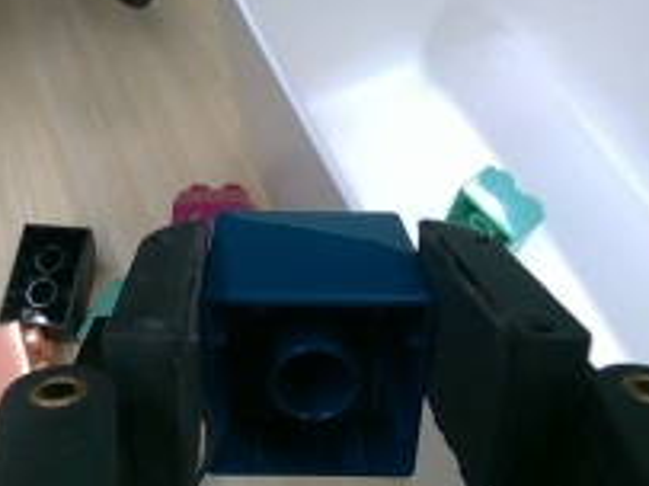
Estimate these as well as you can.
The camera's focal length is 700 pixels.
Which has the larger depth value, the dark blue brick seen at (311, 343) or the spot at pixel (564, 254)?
The spot at pixel (564, 254)
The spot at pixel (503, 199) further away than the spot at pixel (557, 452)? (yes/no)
Yes
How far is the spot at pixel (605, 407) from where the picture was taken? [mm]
70mm
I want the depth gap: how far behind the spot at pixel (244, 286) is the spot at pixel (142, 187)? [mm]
244mm
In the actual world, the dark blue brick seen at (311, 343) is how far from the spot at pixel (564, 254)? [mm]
250mm
